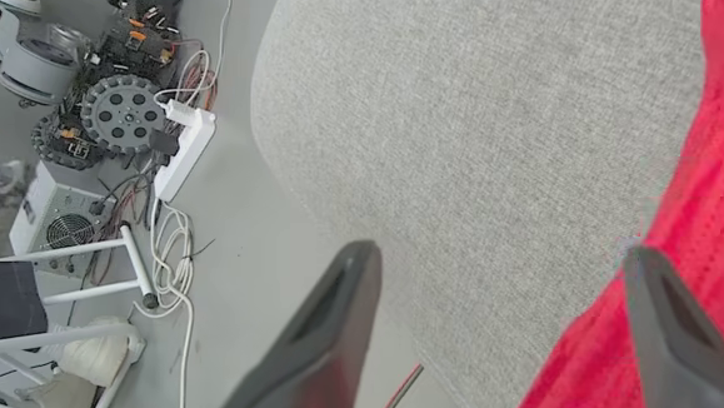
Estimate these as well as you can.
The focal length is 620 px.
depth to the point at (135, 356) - 189 cm
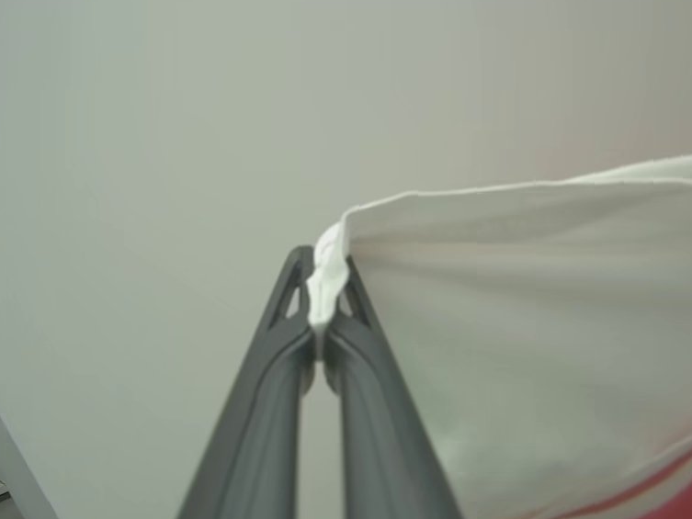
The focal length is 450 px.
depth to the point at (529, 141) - 27 cm
